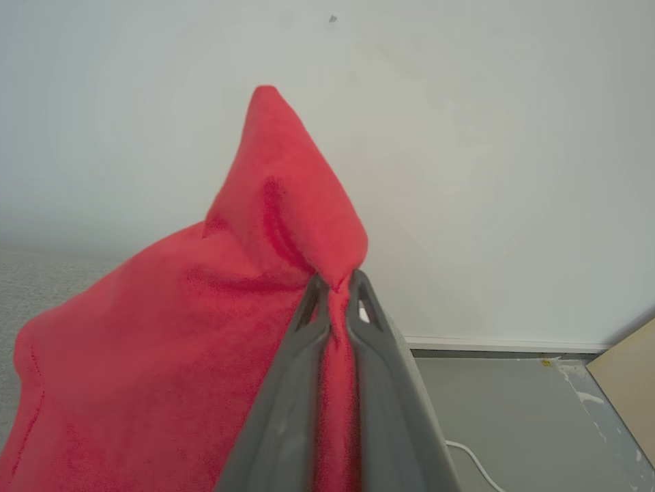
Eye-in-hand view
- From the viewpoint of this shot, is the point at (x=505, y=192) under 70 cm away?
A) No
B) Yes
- B
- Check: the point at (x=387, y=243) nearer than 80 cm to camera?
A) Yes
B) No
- A
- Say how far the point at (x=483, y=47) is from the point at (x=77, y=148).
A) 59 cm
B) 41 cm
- B
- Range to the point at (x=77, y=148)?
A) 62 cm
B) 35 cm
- B
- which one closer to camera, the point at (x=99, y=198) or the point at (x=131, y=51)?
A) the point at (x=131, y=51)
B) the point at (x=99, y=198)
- A
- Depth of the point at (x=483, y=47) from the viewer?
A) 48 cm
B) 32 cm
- B
